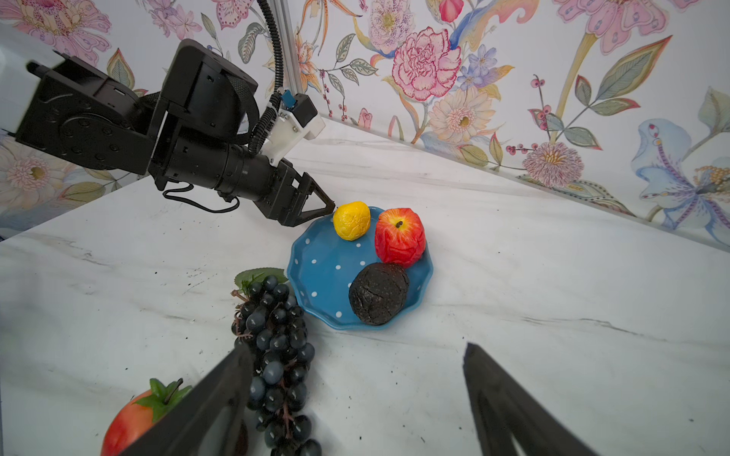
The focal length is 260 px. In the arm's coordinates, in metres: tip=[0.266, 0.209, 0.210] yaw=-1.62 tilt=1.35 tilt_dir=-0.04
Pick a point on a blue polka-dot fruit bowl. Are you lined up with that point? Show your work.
Blue polka-dot fruit bowl: at (328, 260)
Where the gripper would land if it went straight down: below the picture
Error right in the picture ≈ -0.053 m
Error up in the picture ≈ 0.210 m
Picture right, in the arm's axes = (cos(yaw), sin(yaw)) = (cos(-1.62), sin(-1.62)) = (-0.049, -0.999)
Picture up, in the arm's axes = (-sin(yaw), cos(yaw)) = (0.999, -0.049)
Move = error right × picture right + error up × picture up = -0.053 × (-0.049, -0.999) + 0.210 × (0.999, -0.049) = (0.212, 0.043) m
New position = tip + move = (0.266, 0.209) + (0.212, 0.043) = (0.478, 0.252) m
Distance to move = √(0.212² + 0.043²) = 0.216 m
Lined up (within 0.02 m)? 0.216 ≥ 0.02, so no
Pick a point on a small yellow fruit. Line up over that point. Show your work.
Small yellow fruit: at (351, 219)
Where the gripper would land if it went straight down: below the picture
Error right in the picture ≈ -0.018 m
Error up in the picture ≈ 0.241 m
Picture right, in the arm's axes = (cos(yaw), sin(yaw)) = (cos(-1.62), sin(-1.62)) = (-0.049, -0.999)
Picture up, in the arm's axes = (-sin(yaw), cos(yaw)) = (0.999, -0.049)
Move = error right × picture right + error up × picture up = -0.018 × (-0.049, -0.999) + 0.241 × (0.999, -0.049) = (0.242, 0.006) m
New position = tip + move = (0.266, 0.209) + (0.242, 0.006) = (0.508, 0.215) m
Distance to move = √(0.242² + 0.006²) = 0.242 m
Lined up before the move (within 0.02 m)? 0.242 ≥ 0.02, so no
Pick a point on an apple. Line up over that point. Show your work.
Apple: at (399, 228)
Where the gripper would land if it went straight down: below the picture
Error right in the picture ≈ 0.044 m
Error up in the picture ≈ 0.197 m
Picture right, in the arm's axes = (cos(yaw), sin(yaw)) = (cos(-1.62), sin(-1.62)) = (-0.049, -0.999)
Picture up, in the arm's axes = (-sin(yaw), cos(yaw)) = (0.999, -0.049)
Move = error right × picture right + error up × picture up = 0.044 × (-0.049, -0.999) + 0.197 × (0.999, -0.049) = (0.195, -0.054) m
New position = tip + move = (0.266, 0.209) + (0.195, -0.054) = (0.461, 0.155) m
Distance to move = √(0.195² + (-0.054)²) = 0.202 m
Lined up before the move (within 0.02 m)? 0.202 ≥ 0.02, so no
